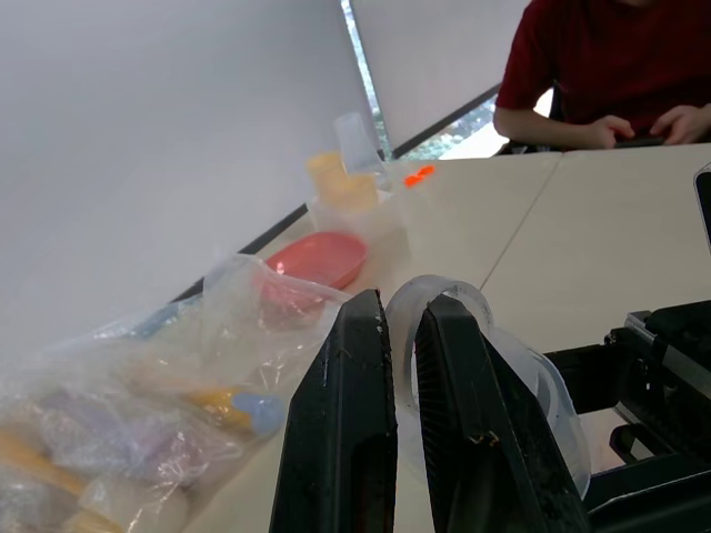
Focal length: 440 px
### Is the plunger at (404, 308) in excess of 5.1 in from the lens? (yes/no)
No

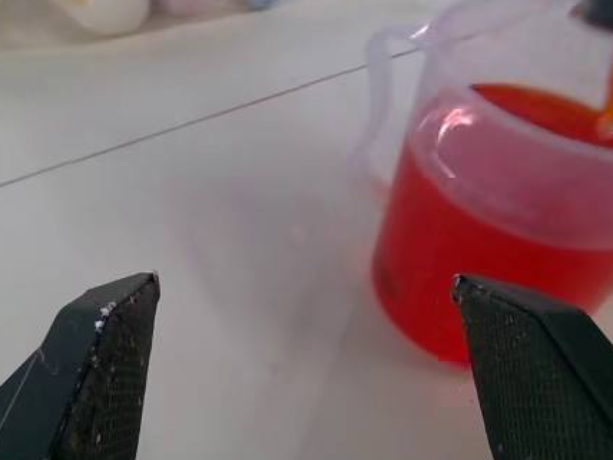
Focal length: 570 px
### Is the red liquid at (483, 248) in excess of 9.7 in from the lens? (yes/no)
No

